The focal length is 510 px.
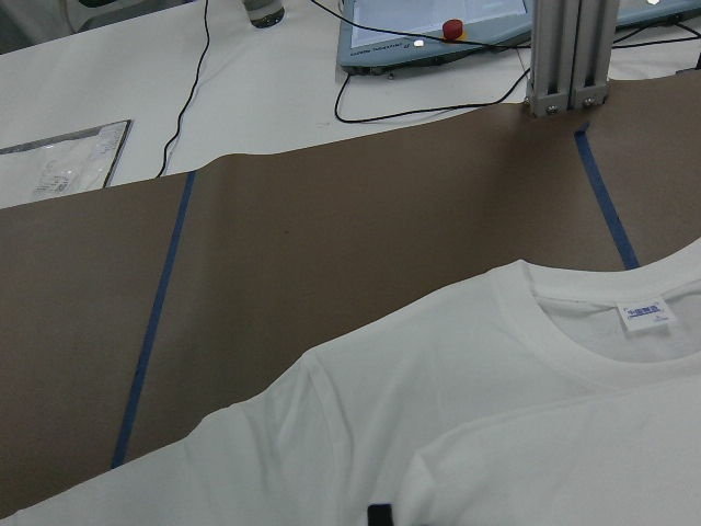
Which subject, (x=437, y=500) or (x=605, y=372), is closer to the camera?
(x=437, y=500)

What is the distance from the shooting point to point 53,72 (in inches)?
42.02

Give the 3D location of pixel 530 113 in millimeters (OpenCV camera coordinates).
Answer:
(172, -142, 486)

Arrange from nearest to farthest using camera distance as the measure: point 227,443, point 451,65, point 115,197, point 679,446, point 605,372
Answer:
point 679,446
point 605,372
point 227,443
point 115,197
point 451,65

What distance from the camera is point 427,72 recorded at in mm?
752

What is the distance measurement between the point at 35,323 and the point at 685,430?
541 millimetres

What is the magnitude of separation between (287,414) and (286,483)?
4.8cm

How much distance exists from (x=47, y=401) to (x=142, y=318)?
0.337ft

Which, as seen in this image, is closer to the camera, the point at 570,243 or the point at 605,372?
the point at 605,372

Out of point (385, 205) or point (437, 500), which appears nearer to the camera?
point (437, 500)

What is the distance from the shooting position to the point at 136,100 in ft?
2.997

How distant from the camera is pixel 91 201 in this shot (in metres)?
0.589

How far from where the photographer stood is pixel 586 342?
35.0cm

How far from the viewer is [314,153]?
54.2cm

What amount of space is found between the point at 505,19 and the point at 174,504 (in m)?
0.728

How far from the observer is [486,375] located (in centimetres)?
35.3

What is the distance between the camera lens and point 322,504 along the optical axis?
0.328 m

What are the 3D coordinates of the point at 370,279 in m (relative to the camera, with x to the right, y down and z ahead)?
(0.016, 0.016, 0.427)

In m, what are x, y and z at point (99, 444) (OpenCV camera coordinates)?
(-0.199, 0.144, 0.398)

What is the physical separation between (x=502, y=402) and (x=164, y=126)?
721 millimetres

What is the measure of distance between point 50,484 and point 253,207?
0.291 m

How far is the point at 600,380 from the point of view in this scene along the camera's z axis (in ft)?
1.091

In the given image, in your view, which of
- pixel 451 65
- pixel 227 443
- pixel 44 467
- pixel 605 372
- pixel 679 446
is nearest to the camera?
pixel 679 446
